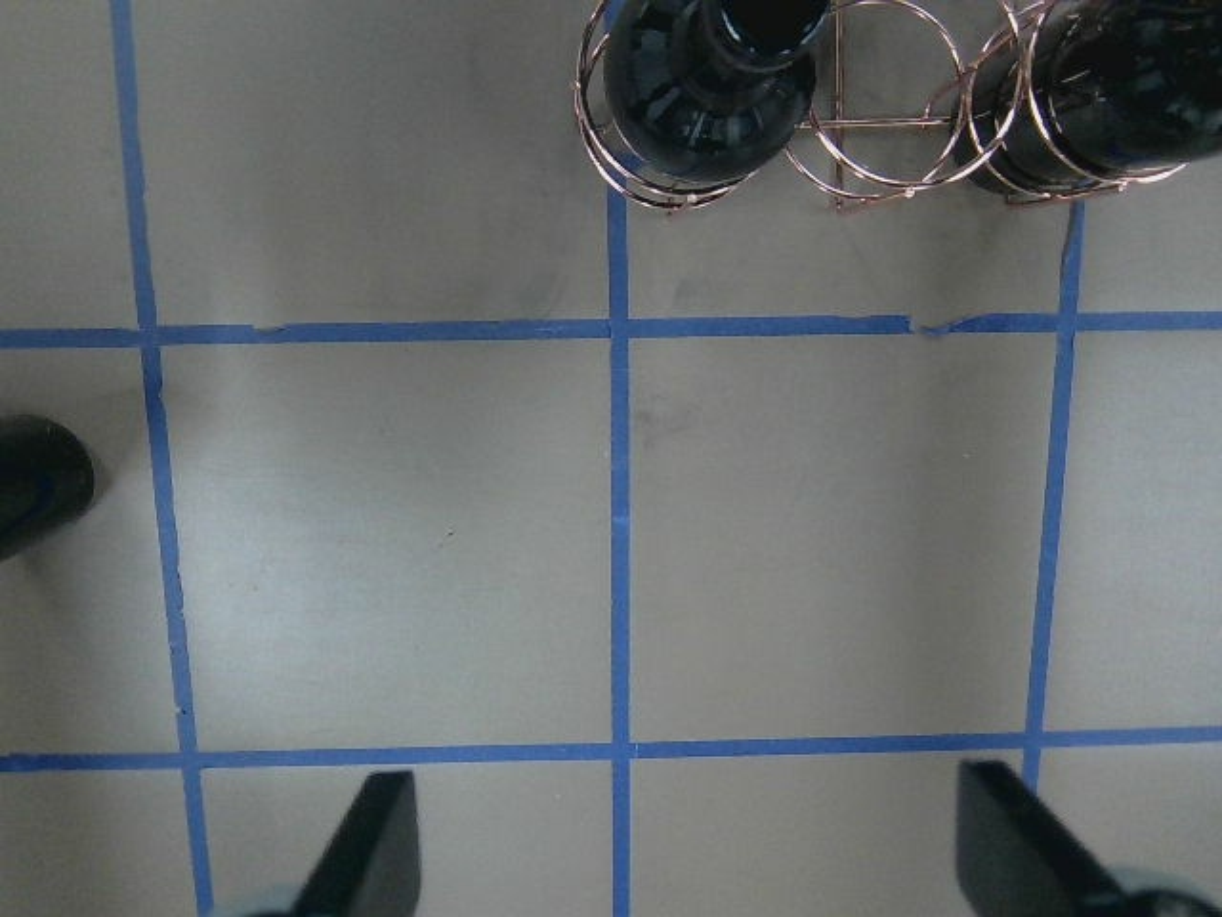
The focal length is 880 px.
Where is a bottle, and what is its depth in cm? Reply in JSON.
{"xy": [711, 77], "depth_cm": 25.5}
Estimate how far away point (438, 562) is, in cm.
48.3
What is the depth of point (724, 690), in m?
0.500
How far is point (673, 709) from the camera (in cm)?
50.1
